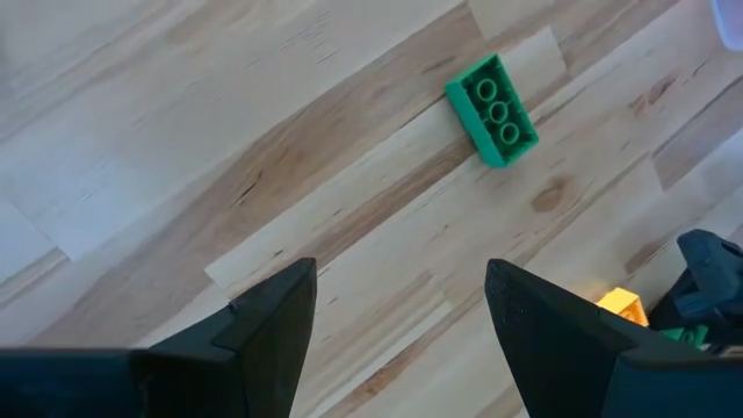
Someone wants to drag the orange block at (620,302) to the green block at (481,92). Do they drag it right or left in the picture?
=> left
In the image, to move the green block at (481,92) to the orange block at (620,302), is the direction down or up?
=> down
